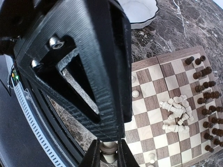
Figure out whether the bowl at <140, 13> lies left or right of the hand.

Aligning the TCP with the bowl at <140, 13> requires a shift to the right.

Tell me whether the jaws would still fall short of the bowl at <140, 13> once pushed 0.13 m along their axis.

Yes

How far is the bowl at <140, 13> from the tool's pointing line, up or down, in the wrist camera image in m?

The TCP, moving up or down in the tool frame to center on the bowl at <140, 13>, needs to go 0.145 m up.

